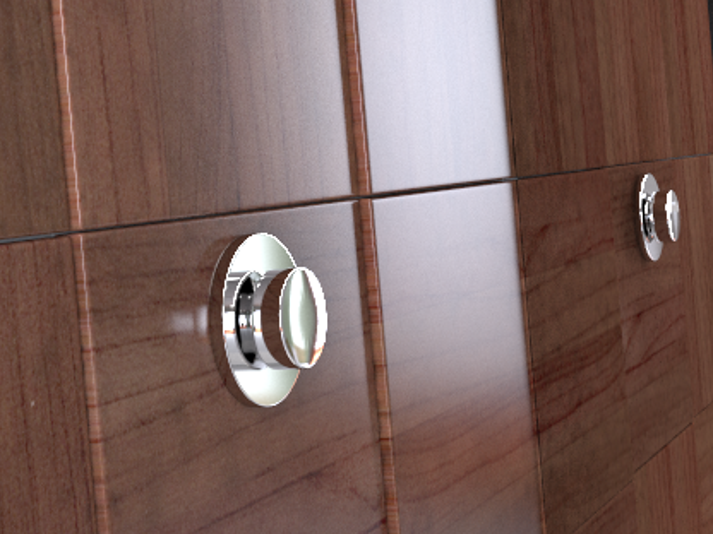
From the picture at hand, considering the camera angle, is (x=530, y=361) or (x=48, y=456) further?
(x=530, y=361)

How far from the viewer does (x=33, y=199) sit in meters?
0.69

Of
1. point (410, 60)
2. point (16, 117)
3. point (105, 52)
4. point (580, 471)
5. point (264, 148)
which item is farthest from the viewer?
point (580, 471)

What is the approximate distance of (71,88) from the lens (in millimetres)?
712

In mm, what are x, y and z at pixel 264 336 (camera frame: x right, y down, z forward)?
(-50, 37, 827)

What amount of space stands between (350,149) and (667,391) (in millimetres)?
391

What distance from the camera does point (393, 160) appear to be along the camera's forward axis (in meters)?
1.03

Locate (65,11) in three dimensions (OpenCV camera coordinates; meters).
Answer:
(-0.14, -0.12, 0.71)

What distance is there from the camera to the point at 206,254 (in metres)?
0.82

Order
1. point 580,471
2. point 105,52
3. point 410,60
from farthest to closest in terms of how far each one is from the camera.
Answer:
point 580,471, point 410,60, point 105,52

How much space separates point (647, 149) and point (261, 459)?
1.64 ft

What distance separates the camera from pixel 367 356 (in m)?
1.00

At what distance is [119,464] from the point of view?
733 mm

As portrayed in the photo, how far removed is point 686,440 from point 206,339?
0.55 meters

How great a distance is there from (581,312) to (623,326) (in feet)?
0.12

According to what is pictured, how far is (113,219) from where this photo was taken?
0.74 m

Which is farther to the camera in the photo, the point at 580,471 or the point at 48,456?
the point at 580,471

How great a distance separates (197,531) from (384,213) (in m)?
0.30

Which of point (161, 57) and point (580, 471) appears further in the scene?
point (580, 471)

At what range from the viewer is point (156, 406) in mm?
765

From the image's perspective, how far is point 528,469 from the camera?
125 centimetres

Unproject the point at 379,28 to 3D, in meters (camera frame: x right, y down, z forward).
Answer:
(0.02, -0.16, 1.03)

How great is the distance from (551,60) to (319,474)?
469 millimetres
